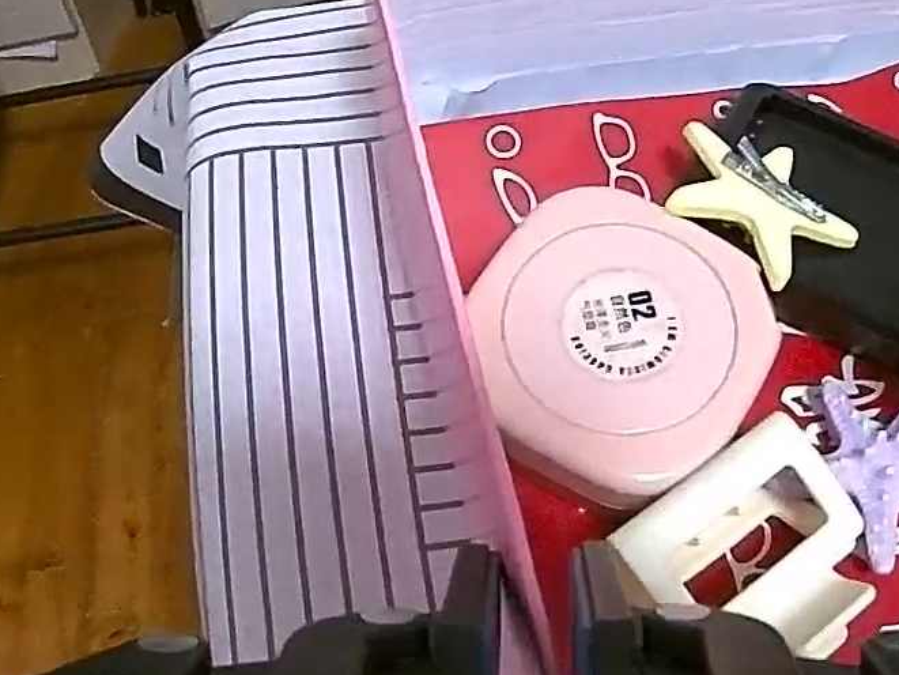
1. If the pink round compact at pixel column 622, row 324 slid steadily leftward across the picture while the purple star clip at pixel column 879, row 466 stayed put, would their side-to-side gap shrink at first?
no
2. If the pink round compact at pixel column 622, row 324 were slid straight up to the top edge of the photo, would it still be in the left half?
no
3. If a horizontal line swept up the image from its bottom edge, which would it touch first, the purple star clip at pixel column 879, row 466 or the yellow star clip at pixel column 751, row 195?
the purple star clip
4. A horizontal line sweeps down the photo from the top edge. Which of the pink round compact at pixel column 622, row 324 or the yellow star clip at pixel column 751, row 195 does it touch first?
the yellow star clip
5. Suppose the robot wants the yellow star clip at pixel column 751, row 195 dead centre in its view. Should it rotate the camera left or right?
right
